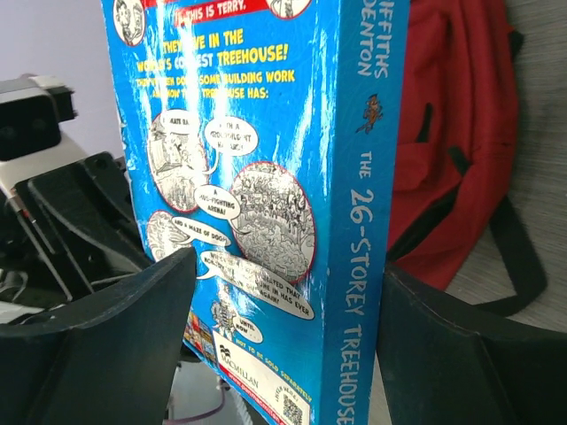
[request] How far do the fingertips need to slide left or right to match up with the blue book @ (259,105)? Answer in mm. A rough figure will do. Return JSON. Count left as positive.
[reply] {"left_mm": 6}
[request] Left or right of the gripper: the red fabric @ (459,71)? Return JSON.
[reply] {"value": "right"}
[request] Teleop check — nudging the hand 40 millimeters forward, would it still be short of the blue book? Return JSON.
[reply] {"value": false}
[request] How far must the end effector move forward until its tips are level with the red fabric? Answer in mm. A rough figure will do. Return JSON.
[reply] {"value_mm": 244}
